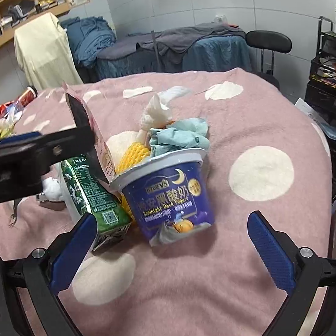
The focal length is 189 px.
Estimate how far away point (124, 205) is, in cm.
18.1
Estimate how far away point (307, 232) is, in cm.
12.3
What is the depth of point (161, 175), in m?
0.133
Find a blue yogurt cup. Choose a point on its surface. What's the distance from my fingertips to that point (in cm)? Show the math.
Where the fingertips would meet: at (173, 213), depth ≈ 12.9 cm
Blue yogurt cup: at (172, 197), depth ≈ 13.1 cm
Forward = object depth − fingertip depth = 13.1 − 12.9 = 0.2 cm
Right of the fingertips ≈ -0.1 cm
Down from the fingertips ≈ -1.2 cm
Total distance = √(forward² + right² + down²) = √(0.2² + (-0.1)² + (-1.2)²) = 1.2 cm
